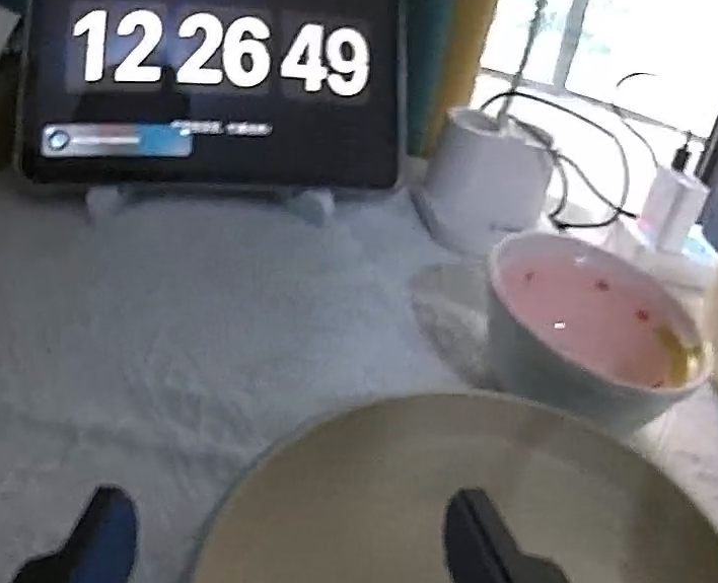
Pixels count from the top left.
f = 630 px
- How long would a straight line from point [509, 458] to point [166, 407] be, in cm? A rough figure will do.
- 14 cm.
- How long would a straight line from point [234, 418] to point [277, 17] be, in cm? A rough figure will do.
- 26 cm.
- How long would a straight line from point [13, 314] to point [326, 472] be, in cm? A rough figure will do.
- 17 cm.
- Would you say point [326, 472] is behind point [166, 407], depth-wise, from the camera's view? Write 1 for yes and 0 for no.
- 0
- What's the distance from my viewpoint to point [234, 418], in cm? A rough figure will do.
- 24 cm.
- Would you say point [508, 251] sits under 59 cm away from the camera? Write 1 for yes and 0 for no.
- 1
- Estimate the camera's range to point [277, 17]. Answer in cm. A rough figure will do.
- 37 cm.
